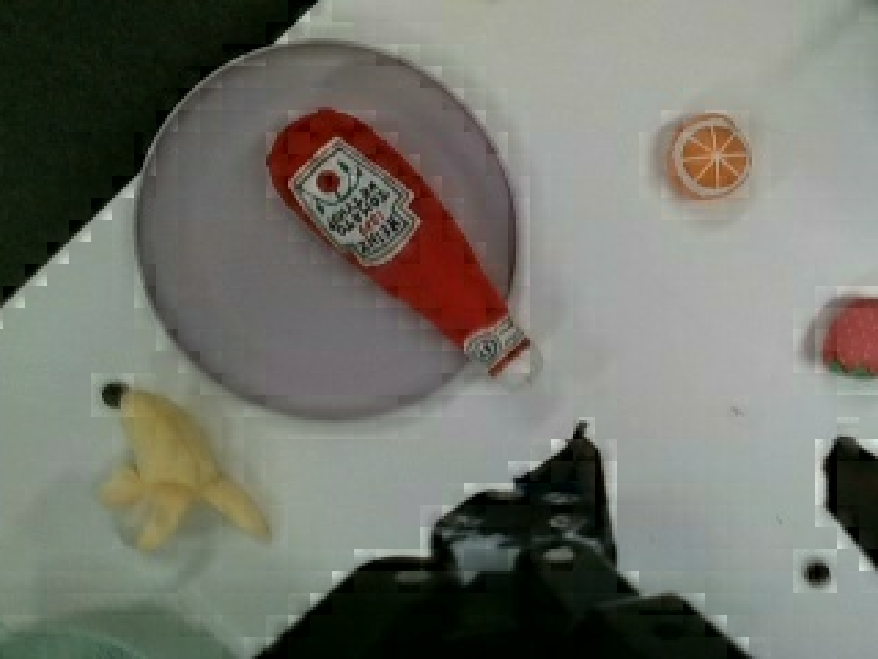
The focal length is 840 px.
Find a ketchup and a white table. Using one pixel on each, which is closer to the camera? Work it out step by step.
Ketchup: at (390, 234), depth ≈ 50.4 cm
White table: at (673, 317), depth ≈ 55.6 cm
Depths: 50.4 < 55.6
Closer: ketchup
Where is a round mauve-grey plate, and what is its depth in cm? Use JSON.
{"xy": [218, 330], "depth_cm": 54.2}
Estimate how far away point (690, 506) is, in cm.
55.5
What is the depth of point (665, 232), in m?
0.56
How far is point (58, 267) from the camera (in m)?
0.54
